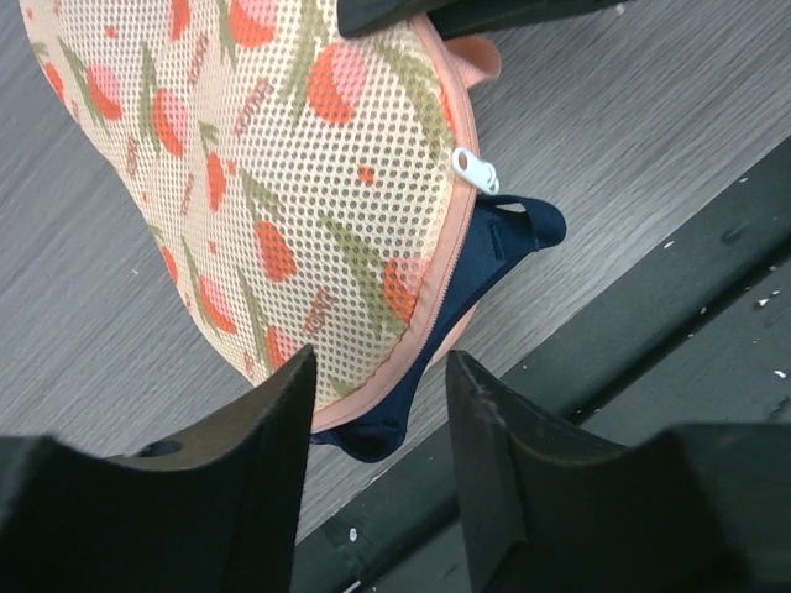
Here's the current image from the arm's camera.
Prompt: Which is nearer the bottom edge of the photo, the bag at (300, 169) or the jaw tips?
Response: The jaw tips are nearer the bottom of the photo than the bag at (300, 169).

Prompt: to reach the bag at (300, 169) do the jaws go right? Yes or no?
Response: no

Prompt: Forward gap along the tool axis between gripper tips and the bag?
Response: Still 53 mm.

